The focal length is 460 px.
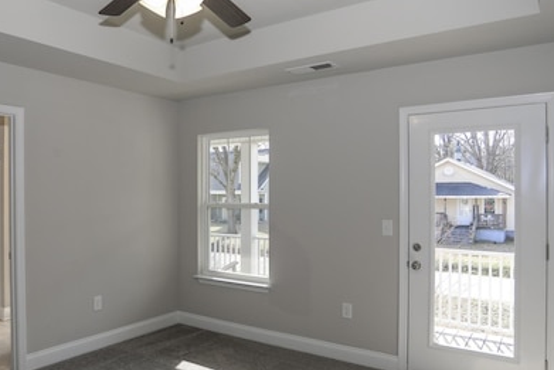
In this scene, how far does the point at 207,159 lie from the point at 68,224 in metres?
1.65

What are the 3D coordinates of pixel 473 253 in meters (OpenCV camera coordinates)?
(1.45, 0.51, 3.59)

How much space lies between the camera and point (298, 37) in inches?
141

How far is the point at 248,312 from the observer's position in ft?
15.0

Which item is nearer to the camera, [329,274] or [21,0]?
[21,0]

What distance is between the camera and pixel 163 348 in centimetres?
419

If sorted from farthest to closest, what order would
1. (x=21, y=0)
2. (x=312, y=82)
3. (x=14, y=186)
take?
(x=312, y=82), (x=14, y=186), (x=21, y=0)

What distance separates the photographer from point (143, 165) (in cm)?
468

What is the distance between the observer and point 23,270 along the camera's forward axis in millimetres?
3562

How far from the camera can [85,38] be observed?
336cm

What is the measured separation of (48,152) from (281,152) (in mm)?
2074

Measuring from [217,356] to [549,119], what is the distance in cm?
314

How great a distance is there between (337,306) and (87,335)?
89.8 inches

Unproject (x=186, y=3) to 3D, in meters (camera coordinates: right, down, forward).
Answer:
(-0.42, -0.82, 2.10)

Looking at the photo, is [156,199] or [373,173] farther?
[156,199]

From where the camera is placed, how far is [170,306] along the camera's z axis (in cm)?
498

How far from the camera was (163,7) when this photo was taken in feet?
6.96

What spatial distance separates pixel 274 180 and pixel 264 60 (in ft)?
3.92

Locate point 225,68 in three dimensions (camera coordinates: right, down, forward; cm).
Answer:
(-45, -99, 397)

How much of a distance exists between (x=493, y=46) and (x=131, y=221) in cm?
344

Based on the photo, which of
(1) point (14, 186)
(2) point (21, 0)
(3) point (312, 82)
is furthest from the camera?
(3) point (312, 82)

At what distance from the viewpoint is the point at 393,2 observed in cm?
322

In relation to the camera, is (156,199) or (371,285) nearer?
(371,285)
